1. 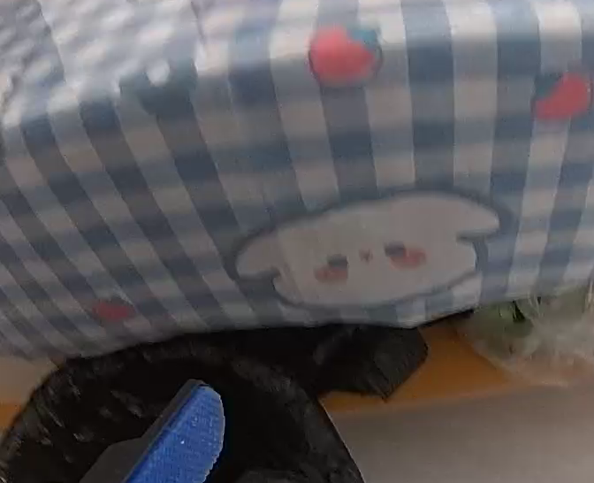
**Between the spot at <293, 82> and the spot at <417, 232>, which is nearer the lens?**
the spot at <293, 82>

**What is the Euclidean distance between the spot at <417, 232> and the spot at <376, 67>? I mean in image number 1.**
about 84 mm

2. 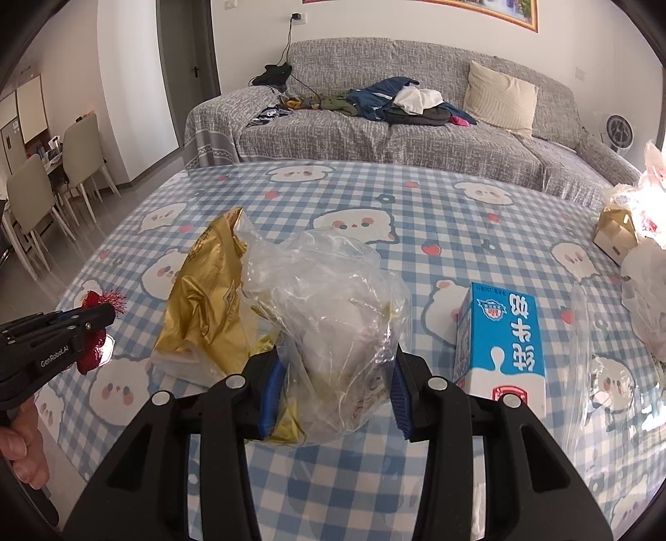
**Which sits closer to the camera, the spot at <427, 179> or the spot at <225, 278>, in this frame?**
the spot at <225, 278>

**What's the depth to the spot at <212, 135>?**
about 920 mm

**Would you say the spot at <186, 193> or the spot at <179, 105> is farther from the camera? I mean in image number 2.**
the spot at <179, 105>

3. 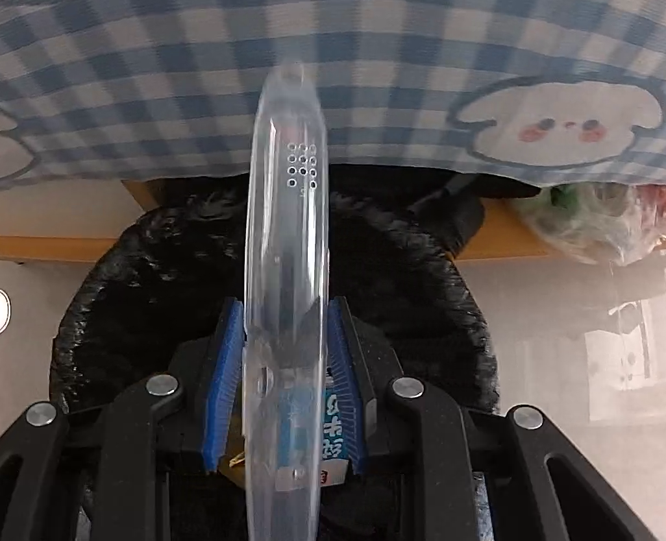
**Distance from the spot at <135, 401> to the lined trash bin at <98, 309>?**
about 208 mm

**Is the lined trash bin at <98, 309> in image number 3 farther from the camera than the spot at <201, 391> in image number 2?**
yes

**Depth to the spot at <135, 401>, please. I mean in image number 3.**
about 68 mm

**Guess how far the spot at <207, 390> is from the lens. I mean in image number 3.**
about 78 mm

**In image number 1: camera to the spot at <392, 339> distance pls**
about 397 mm

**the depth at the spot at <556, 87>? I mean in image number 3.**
about 134 mm

